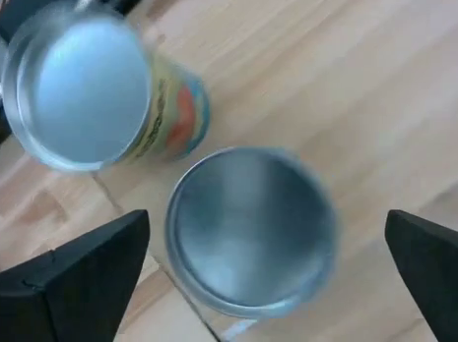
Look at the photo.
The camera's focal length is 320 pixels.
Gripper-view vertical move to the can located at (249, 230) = down
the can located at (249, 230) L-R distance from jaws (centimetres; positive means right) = -0.6
